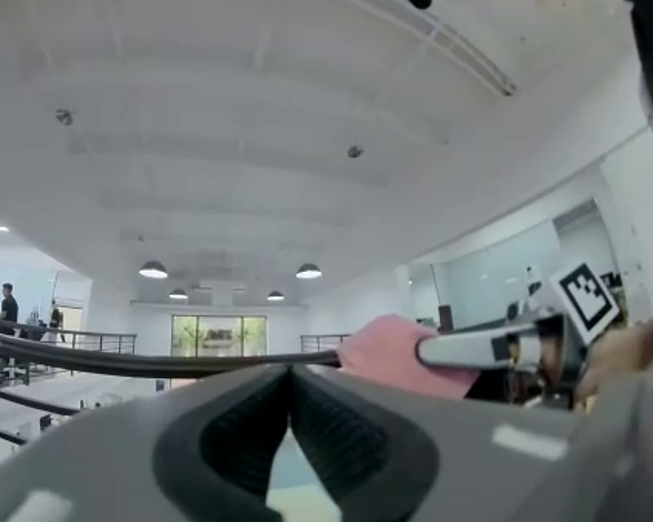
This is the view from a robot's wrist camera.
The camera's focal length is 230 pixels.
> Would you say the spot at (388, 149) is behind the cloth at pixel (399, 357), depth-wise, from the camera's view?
yes
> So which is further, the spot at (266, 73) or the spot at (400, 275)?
the spot at (400, 275)
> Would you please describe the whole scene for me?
The photo shows a large, bright indoor space with a white ceiling, hanging lamps, railings and a window with greenery outside. In the foreground are a gripper's dark ridged jaws, with something pink and cloth-like beside a second device that carries a black-and-white square marker. A person in dark clothes stands in the background on the left.
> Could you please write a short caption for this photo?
A wide-angle view past a gripper's dark jaws into a bright, white-ceilinged indoor space.
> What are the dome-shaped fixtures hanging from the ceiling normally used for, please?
Lighting the room.
